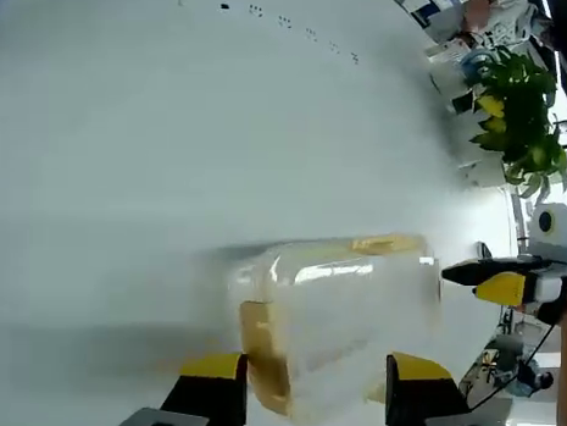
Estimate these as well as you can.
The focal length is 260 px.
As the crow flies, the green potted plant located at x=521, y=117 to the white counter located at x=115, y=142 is 62.0 centimetres.
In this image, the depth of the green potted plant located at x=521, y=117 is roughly 32.0 centimetres.
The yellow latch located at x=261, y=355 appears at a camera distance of 10.8 centimetres.
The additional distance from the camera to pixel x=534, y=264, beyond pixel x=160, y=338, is 3.2 centimetres.
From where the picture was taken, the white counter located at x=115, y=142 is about 14.8 centimetres away.
